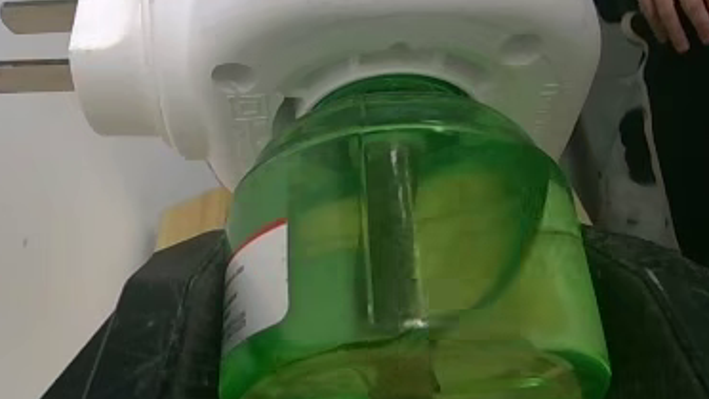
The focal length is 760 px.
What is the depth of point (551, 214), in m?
0.076
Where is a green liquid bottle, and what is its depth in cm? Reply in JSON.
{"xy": [410, 302], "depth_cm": 6.5}
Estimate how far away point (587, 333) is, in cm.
7.0
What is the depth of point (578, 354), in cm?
6.9
